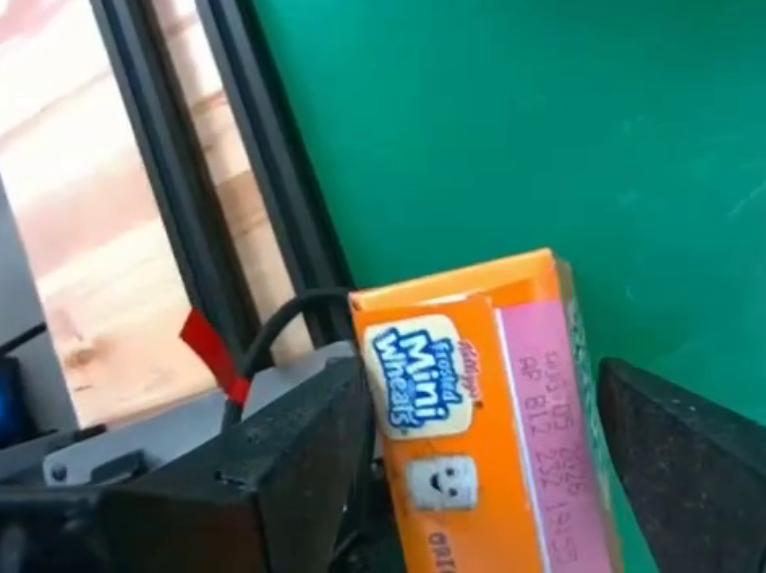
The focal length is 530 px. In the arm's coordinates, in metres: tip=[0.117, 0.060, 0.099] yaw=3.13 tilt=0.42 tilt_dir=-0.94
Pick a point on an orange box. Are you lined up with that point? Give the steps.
Orange box: pixel (470, 332)
Spot straight below the gripper: (482, 379)
Offset right in the picture ≈ 0.000 m
Offset up in the picture ≈ 0.011 m
Picture right, in the arm's axes = (cos(yaw), sin(yaw)) = (cos(3.13), sin(3.13)) = (-1.000, 0.012)
Picture up, in the arm's axes = (-sin(yaw), cos(yaw)) = (-0.012, -1.000)
Move = offset right * picture right + offset up * picture up = 0.000 * (-1.000, 0.012) + 0.011 * (-0.012, -1.000) = (0.000, -0.011) m
New position = tip + move = (0.117, 0.060) + (0.000, -0.011) = (0.117, 0.049) m
Distance to move = sqrt(0.000^2 + (-0.011)^2) = 0.011 m
Lined up (within 0.02 m)? 0.011 < 0.02, so yes
